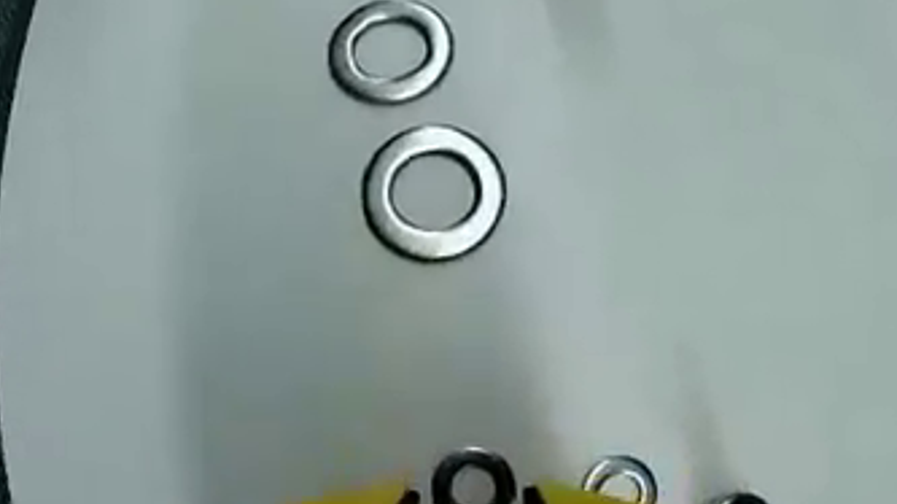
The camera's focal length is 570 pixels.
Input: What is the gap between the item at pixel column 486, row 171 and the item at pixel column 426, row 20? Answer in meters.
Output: 0.009
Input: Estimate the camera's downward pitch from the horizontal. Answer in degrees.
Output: 75
